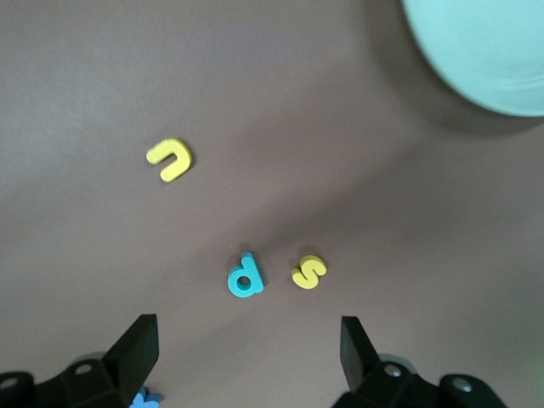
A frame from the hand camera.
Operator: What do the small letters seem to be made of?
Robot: They look like they're made of foam or plastic.
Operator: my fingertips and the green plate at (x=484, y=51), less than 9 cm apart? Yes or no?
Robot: No.
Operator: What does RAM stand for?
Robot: Random access memory
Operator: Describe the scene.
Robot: A few small, brightly coloured letter shapes lie scattered on a plain grey surface. Part of a round turquoise plate shows in the top right corner. Two black gripper fingers reach in from the bottom, with a bit of a blue piece by the left one.
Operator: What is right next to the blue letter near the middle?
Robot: A small yellow letter that looks like an S is just to the right of it.
